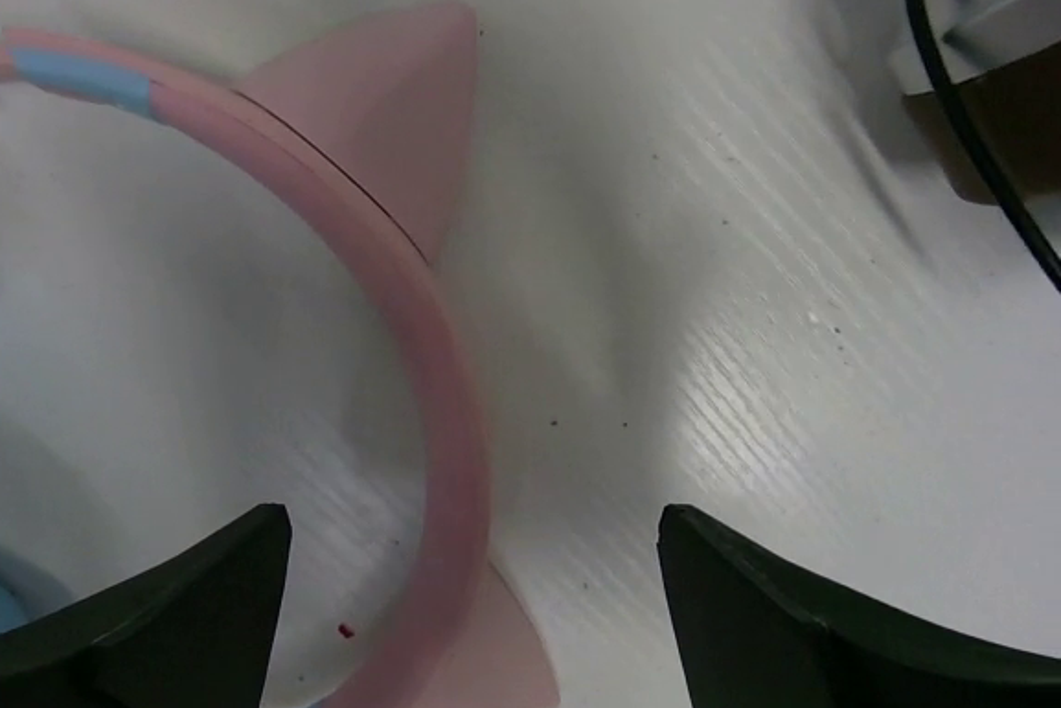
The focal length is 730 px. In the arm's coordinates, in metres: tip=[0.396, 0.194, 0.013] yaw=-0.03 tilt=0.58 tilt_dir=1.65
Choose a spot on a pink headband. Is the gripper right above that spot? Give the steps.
Pink headband: pixel (352, 124)
Going straight down, the gripper lands at: (477, 494)
Gap right in the image ≈ -0.026 m
Gap up in the image ≈ 0.079 m
Image right, in the arm's axes = (cos(yaw), sin(yaw)) = (cos(-0.03), sin(-0.03)) = (1.000, -0.030)
Image up, in the arm's axes = (-sin(yaw), cos(yaw)) = (0.030, 1.000)
Move = gap right × image right + gap up × image up = -0.026 × (1.000, -0.030) + 0.079 × (0.030, 1.000) = (-0.024, 0.080) m
Goal = tip + move = (0.396, 0.194) + (-0.024, 0.080) = (0.372, 0.274) m
Distance to move = √((-0.024)² + 0.080²) = 0.084 m
Lined up (within 0.02 m)? 0.084 ≥ 0.02, so no
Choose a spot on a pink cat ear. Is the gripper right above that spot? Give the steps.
Pink cat ear: pixel (376, 94)
Going straight down, the gripper lands at: (477, 494)
Gap right in the image ≈ -0.022 m
Gap up in the image ≈ 0.085 m
Image right, in the arm's axes = (cos(yaw), sin(yaw)) = (cos(-0.03), sin(-0.03)) = (1.000, -0.030)
Image up, in the arm's axes = (-sin(yaw), cos(yaw)) = (0.030, 1.000)
Move = gap right × image right + gap up × image up = -0.022 × (1.000, -0.030) + 0.085 × (0.030, 1.000) = (-0.019, 0.086) m
Goal = tip + move = (0.396, 0.194) + (-0.019, 0.086) = (0.377, 0.280) m
Distance to move = √((-0.019)² + 0.086²) = 0.088 m
Lined up (within 0.02 m)? 0.088 ≥ 0.02, so no
